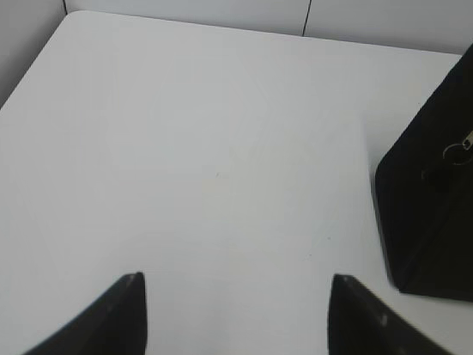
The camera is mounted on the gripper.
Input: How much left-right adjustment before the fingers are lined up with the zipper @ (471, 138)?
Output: 17.5 centimetres to the right
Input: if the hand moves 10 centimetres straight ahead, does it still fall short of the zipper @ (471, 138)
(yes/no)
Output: yes
